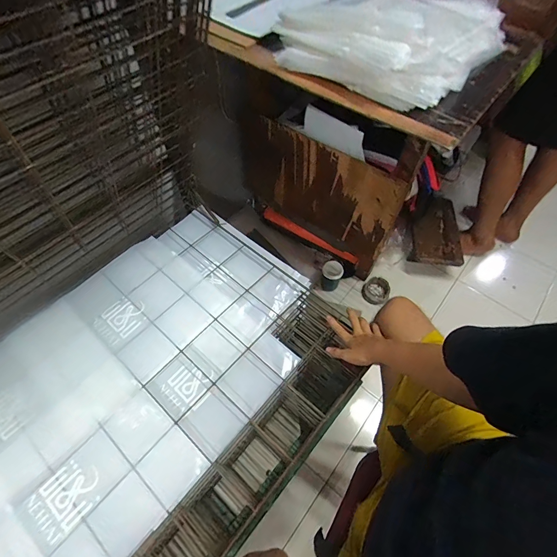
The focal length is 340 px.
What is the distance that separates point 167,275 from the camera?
2.644ft

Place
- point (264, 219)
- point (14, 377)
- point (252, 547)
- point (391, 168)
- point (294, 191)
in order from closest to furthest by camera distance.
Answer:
point (14, 377) → point (252, 547) → point (391, 168) → point (294, 191) → point (264, 219)

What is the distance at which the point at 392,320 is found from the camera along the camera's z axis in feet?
2.25

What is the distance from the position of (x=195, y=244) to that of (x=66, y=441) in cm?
49.5

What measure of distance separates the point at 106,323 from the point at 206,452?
351mm

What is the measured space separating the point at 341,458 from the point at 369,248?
0.66 meters

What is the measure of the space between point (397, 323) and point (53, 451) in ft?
2.27

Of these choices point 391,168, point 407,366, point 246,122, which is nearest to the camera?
point 407,366

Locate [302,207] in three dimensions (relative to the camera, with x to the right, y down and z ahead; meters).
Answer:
(0.087, -0.257, 1.204)

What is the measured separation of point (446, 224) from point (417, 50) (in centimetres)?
88.2

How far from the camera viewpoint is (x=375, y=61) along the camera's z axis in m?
0.56

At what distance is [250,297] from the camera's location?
2.604 ft

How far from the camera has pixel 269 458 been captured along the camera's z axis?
988 millimetres

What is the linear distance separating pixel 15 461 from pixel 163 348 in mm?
311

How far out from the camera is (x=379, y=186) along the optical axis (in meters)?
0.91

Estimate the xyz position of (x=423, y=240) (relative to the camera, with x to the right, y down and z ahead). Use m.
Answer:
(0.527, -0.138, 1.223)

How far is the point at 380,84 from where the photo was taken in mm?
576

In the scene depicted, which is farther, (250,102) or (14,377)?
(250,102)

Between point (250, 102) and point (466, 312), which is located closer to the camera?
point (250, 102)

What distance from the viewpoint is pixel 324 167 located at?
1.00 m

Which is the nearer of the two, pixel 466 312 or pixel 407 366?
pixel 407 366

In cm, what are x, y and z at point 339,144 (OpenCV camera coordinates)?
(17.7, -38.8, 97.4)

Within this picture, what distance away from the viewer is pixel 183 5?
0.47 meters
